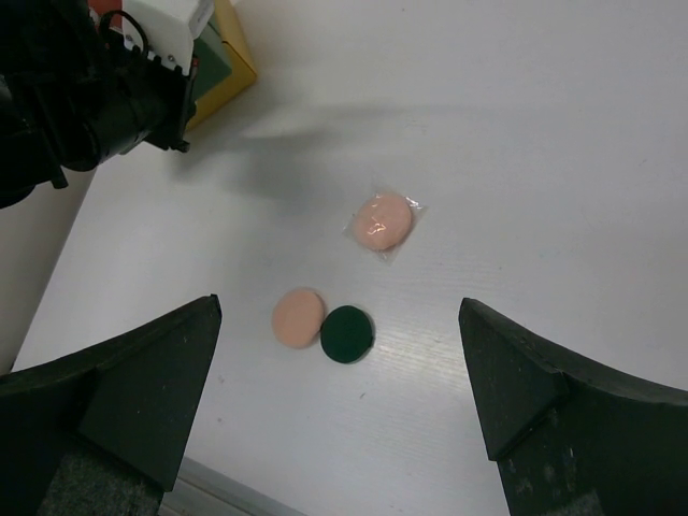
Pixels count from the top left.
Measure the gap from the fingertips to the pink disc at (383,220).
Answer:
10.5in from the fingertips.
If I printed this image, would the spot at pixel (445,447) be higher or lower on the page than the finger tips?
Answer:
In the image, the spot at pixel (445,447) appears lower than the finger tips.
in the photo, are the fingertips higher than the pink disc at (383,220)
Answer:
No.
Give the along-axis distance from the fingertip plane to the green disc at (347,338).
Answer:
It's 4.3in.
